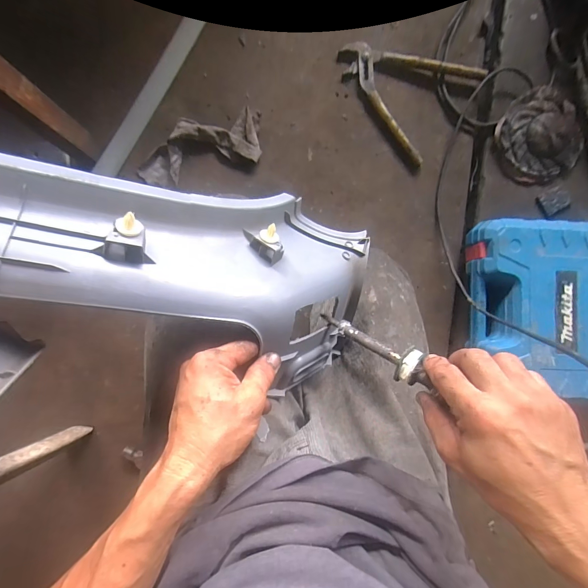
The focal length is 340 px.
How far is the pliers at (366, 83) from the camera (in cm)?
61.6
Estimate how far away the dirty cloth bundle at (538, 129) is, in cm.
60.3
